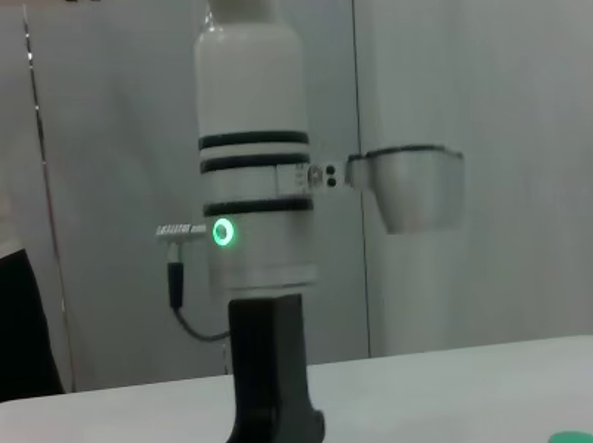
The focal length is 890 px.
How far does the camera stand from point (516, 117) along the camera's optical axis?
125.4 centimetres

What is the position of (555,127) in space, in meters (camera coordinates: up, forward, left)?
(0.121, 1.144, -0.332)

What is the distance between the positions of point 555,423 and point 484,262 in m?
0.725

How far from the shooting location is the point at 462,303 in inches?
59.73

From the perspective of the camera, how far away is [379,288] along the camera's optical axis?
2.028 meters

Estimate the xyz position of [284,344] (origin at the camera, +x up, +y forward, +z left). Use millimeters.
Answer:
(-61, 437, 6)

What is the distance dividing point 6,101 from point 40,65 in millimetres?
117

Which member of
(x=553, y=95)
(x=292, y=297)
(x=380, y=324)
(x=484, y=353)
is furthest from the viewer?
(x=380, y=324)

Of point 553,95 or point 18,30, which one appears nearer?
point 553,95

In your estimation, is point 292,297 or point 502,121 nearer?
point 292,297

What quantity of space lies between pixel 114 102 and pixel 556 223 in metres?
1.251

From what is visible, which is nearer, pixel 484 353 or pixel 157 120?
pixel 484 353

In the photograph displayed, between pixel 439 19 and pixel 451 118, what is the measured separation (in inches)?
6.65

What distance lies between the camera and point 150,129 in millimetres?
2123

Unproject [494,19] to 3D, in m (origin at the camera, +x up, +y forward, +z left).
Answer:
(0.291, 1.298, -0.286)

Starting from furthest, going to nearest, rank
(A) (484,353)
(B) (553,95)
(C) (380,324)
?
(C) (380,324) → (B) (553,95) → (A) (484,353)

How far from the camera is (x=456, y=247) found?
59.92 inches

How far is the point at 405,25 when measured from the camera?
1.700 metres

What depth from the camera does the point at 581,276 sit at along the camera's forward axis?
3.659ft

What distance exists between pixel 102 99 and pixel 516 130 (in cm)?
115.6

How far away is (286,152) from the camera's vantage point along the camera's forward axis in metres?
0.434

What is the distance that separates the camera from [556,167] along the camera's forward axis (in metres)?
1.154

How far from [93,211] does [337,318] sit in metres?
0.635
